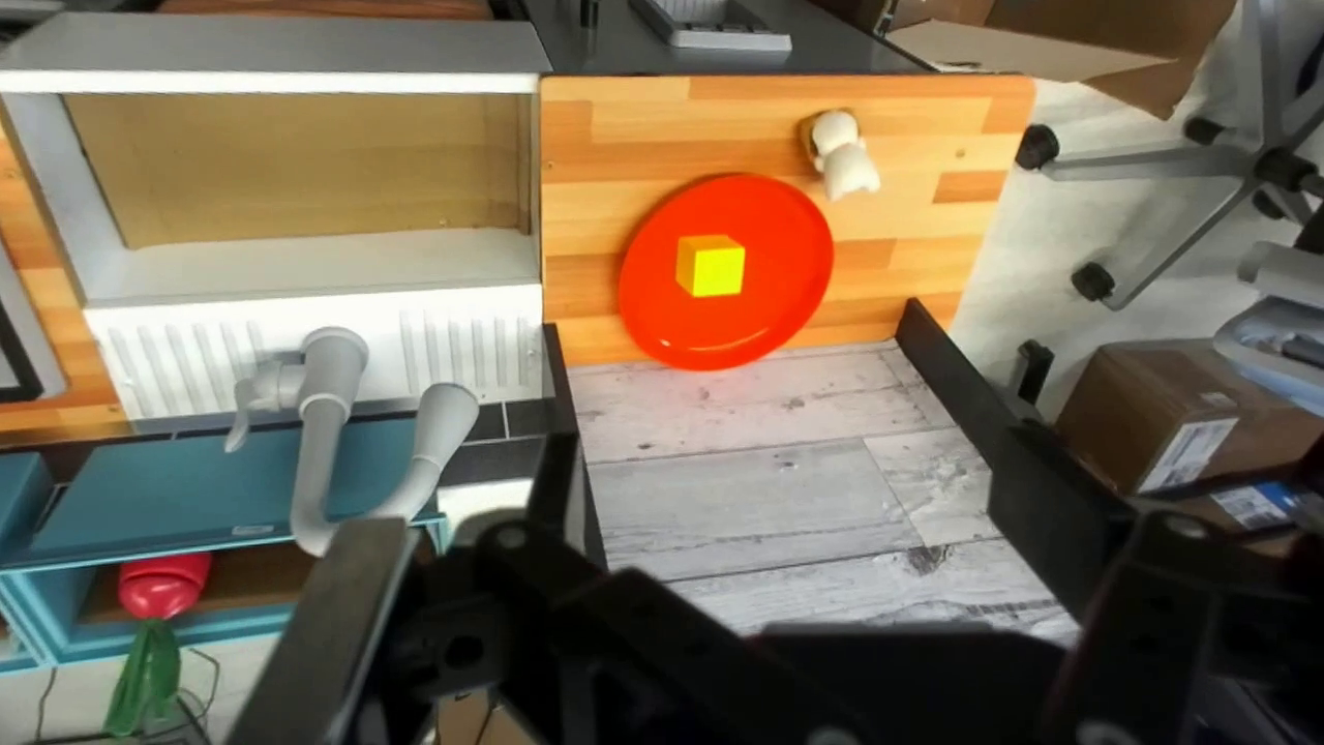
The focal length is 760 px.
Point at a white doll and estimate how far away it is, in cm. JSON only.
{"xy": [843, 164], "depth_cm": 60.4}
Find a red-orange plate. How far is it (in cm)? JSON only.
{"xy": [696, 332], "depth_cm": 68.2}
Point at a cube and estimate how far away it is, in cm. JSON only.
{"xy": [710, 255], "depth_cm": 62.0}
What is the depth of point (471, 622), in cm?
10.2
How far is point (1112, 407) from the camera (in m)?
1.488
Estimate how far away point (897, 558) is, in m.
0.551
